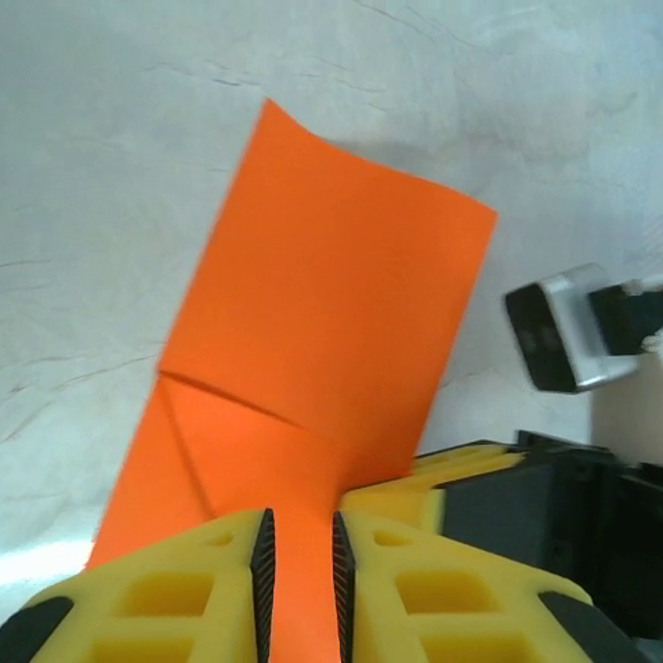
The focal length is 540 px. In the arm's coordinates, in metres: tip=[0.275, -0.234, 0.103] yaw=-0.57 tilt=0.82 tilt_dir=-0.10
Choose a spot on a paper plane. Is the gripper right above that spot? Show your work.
Paper plane: pixel (334, 305)
Where the gripper would land: (92, 432)
Error right in the picture ≈ 0.086 m
Error up in the picture ≈ 0.033 m
Picture right, in the arm's axes = (cos(yaw), sin(yaw)) = (cos(-0.57), sin(-0.57)) = (0.842, -0.540)
Picture up, in the arm's axes = (-sin(yaw), cos(yaw)) = (0.540, 0.842)
Move = error right · picture right + error up · picture up = 0.086 · (0.842, -0.540) + 0.033 · (0.540, 0.842) = (0.090, -0.019) m
Goal = tip + move = (0.275, -0.234) + (0.090, -0.019) = (0.365, -0.253) m
Length of the move = √(0.090² + (-0.019)²) = 0.092 m
Lined up (within 0.02 m)? 0.092 ≥ 0.02, so no
